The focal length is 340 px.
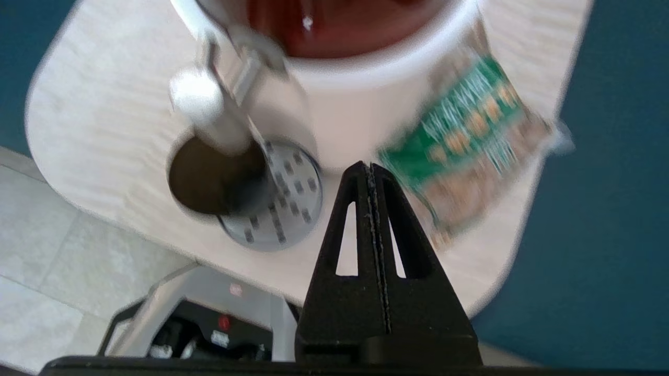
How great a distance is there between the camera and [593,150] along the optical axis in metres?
0.73

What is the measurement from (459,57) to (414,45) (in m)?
0.18

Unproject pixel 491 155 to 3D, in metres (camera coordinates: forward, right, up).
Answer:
(0.346, 0.161, 0.035)

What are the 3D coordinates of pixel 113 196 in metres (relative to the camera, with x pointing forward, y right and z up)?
(0.420, -0.278, -0.008)

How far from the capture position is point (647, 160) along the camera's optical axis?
2.388ft

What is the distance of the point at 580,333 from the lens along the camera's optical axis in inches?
26.51

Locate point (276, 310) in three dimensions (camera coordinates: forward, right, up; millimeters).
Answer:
(872, -151, -316)

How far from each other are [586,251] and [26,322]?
1.63 m

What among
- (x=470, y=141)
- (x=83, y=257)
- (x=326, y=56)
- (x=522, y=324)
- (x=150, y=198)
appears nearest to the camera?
(x=326, y=56)

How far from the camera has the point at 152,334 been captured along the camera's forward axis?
0.87 m

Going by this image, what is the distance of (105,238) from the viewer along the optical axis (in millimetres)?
1146

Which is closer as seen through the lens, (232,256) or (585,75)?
(232,256)

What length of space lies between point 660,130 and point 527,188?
1.972ft

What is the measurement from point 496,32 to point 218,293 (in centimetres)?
83.7

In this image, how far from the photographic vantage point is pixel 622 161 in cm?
72.8

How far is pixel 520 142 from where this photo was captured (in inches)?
14.11

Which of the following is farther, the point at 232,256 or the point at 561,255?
the point at 561,255

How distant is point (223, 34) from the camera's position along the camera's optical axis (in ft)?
0.64

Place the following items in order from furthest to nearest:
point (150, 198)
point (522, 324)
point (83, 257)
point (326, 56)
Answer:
point (83, 257), point (522, 324), point (150, 198), point (326, 56)

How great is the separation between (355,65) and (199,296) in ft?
2.83

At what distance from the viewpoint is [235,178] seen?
26.3 centimetres

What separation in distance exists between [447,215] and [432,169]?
5.9cm

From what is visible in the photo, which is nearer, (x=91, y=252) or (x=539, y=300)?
(x=539, y=300)
